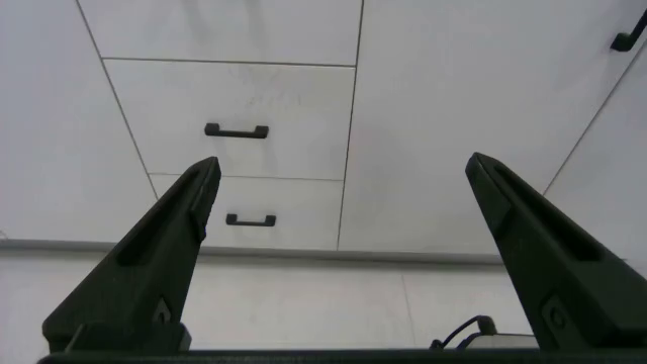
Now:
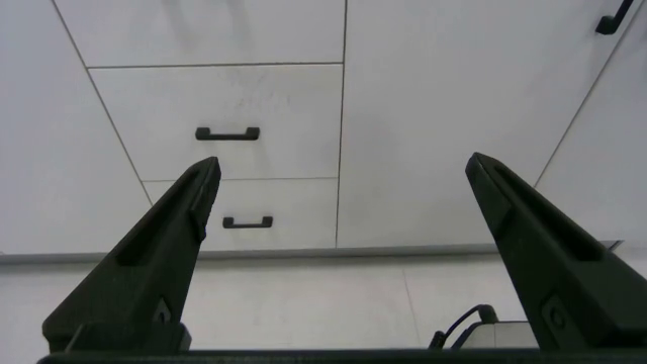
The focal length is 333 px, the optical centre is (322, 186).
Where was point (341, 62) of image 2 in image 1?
[353, 65]
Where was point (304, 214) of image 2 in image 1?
[308, 215]
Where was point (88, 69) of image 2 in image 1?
[103, 59]
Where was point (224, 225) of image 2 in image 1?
[228, 222]
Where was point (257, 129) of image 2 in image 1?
[266, 128]
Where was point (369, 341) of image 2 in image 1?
[366, 345]
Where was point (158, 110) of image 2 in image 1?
[169, 104]
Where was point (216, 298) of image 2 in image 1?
[216, 294]
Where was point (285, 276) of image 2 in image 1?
[285, 276]
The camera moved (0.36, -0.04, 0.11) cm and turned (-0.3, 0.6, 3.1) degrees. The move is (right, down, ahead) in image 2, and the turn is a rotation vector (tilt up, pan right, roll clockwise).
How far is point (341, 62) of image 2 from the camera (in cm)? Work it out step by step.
Same point in image 1: (353, 65)
Lens distortion: small
With the camera's turn undone = (353, 65) rotated by (0.3, -0.6, -3.1) degrees = (343, 62)
Parallax in x = 343 - 341 = 2 px, too small to triangulate
Depth ≈ 48.0 cm
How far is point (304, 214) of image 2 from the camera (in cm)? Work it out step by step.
Same point in image 1: (308, 215)
Lens distortion: small
With the camera's turn undone = (308, 215) rotated by (0.3, -0.6, -3.1) degrees = (306, 214)
Parallax in x = 306 - 304 = 2 px, too small to triangulate
Depth ≈ 68.8 cm
